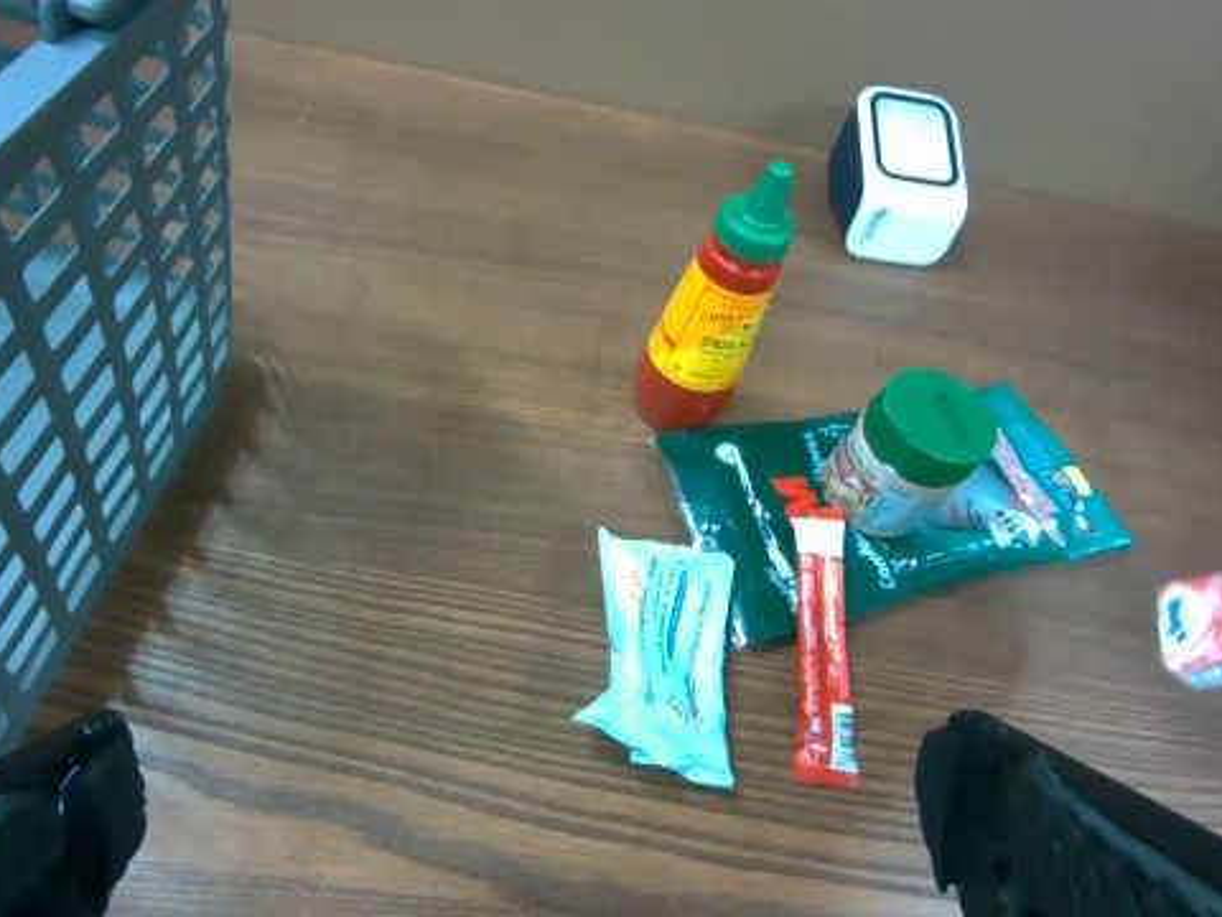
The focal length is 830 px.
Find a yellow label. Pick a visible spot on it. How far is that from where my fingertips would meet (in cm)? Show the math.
Where the fingertips would meet: pixel (535, 753), depth ≈ 9.5 cm
Yellow label: pixel (701, 342), depth ≈ 46.8 cm
Ahead = object depth − fingertip depth = 46.8 − 9.5 = 37.3 cm
Right of the fingertips ≈ 9.0 cm
Down from the fingertips ≈ -10.1 cm
Total distance = √(ahead² + right² + down²) = √(37.3² + 9.0² + (-10.1)²) = 39.7 cm
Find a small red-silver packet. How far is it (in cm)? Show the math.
Pixel: (826, 739)
Edge pixels: (820, 507), (826, 783)
Size in pixels = √((826 − 820)² + (783 − 507)²) = 276 px
Actual size ≈ 15.2 cm
Distance = focal length × actual size / size in pixels = 830 × 15.2 / 276 = 45.7 cm
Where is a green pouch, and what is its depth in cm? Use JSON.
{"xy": [1029, 518], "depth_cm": 51.9}
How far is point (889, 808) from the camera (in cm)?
41.3
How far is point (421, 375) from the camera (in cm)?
52.2
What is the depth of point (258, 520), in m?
0.444
